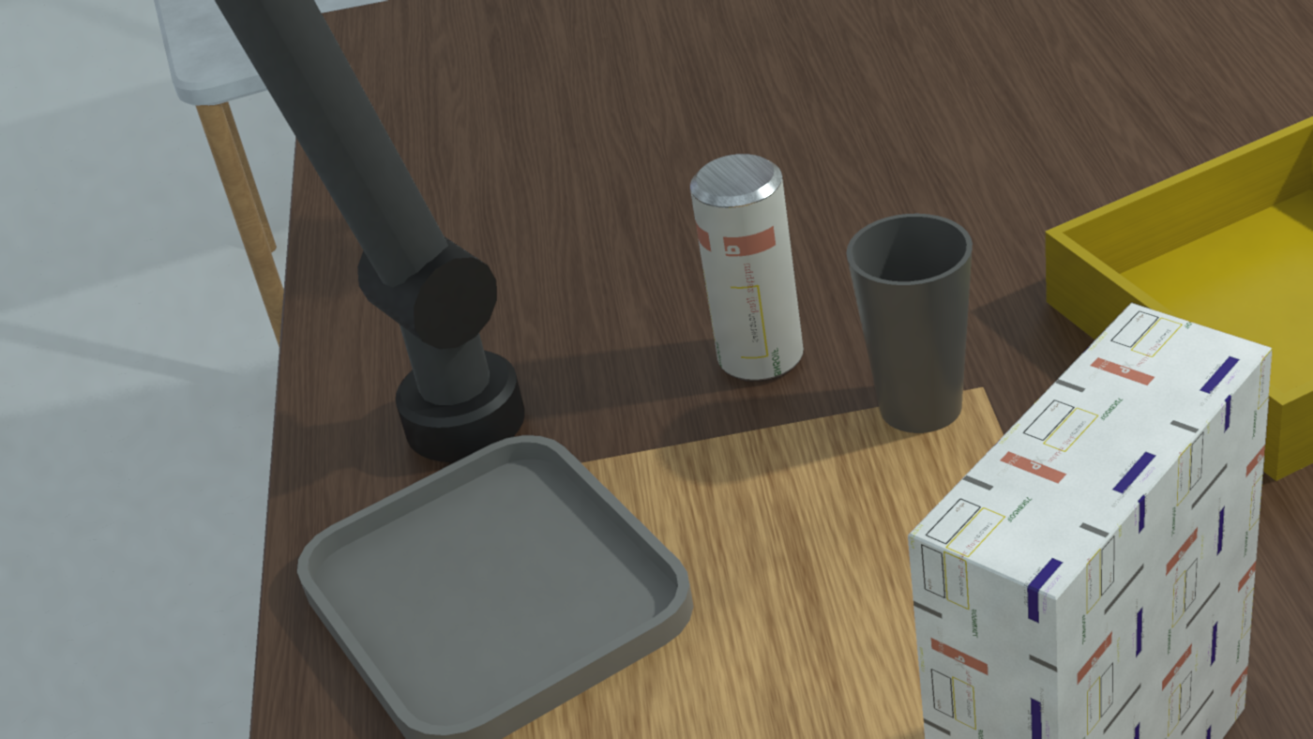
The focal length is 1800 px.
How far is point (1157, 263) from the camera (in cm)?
112.8
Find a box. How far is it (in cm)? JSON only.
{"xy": [1103, 549], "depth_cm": 64.8}
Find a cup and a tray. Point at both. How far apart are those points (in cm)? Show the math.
Cup: at (913, 315), depth: about 97.7 cm
Tray: at (493, 591), depth: about 98.3 cm
Difference across the image: about 27.3 cm
Depth difference = 98.3 - 97.7 = 0.6 cm
Distance = sqrt(difference across the image^2 + depth difference^2) = sqrt(27.3^2 + 0.6^2) = 27.3 cm
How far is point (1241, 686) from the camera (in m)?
0.83
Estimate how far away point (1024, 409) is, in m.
1.04
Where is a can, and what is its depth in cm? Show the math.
Location: (747, 266)
Edges: (732, 154), (761, 381)
Size in pixels = sqrt((761 - 732)^2 + (381 - 154)^2) = 229 px
Actual size: about 14.0 cm
Distance = focal length * actual size / size in pixels = 1800 * 14.0 / 229 = 110.0 cm
